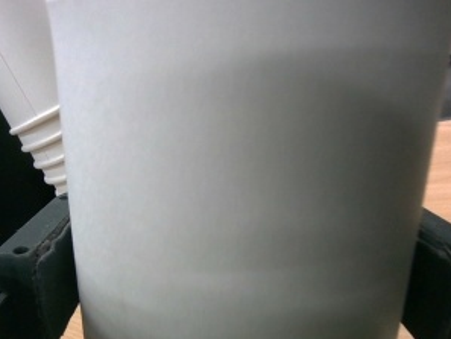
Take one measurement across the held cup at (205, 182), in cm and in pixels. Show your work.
Real size ≈ 6.6 cm
Opposite edges: (67, 182), (424, 182)
Size in pixels = 424 - 67 = 357 px
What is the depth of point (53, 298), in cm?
7.2
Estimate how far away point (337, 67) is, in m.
0.046
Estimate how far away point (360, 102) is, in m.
0.048
